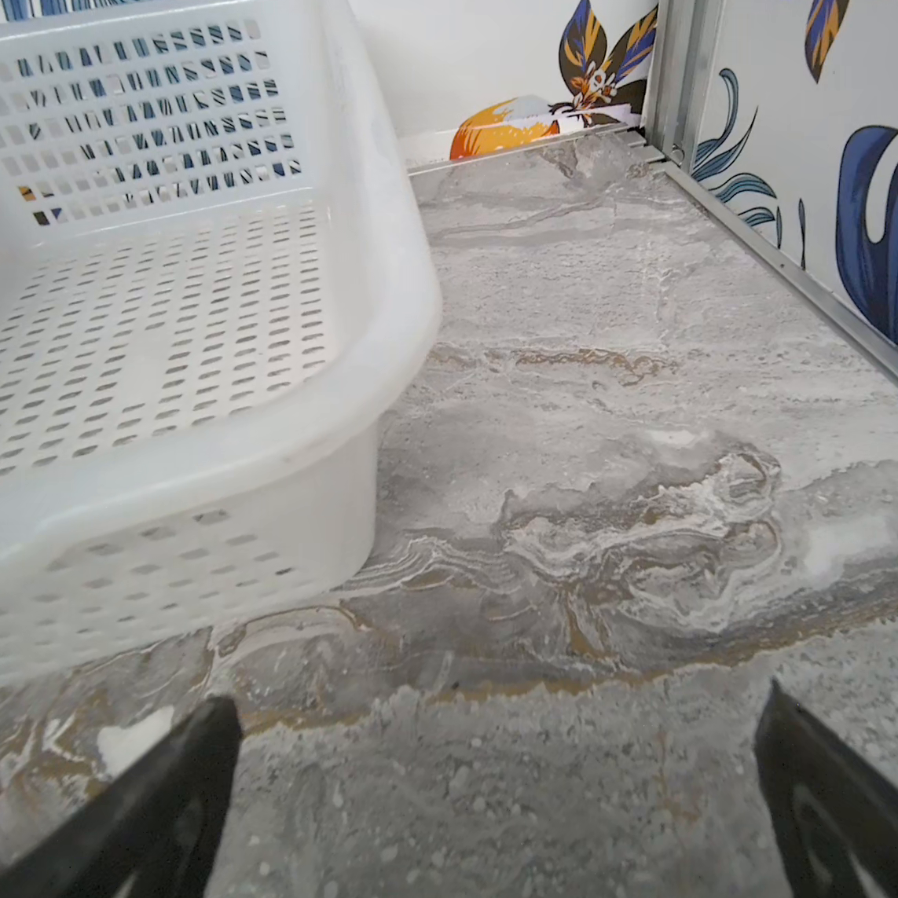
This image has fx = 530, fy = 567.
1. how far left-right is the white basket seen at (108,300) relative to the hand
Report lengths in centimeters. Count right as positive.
-22.7
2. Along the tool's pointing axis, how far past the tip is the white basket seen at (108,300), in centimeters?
23.5
